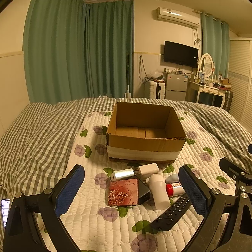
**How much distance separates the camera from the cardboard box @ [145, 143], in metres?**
approximately 0.297 m

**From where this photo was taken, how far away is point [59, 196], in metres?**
approximately 0.060 m

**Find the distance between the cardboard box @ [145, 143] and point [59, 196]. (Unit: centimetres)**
approximately 25.4 cm

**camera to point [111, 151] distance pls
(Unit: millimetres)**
approximately 326 mm

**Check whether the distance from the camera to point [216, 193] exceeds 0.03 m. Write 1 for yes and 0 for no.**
1

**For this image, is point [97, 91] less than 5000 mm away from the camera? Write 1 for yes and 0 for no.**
1

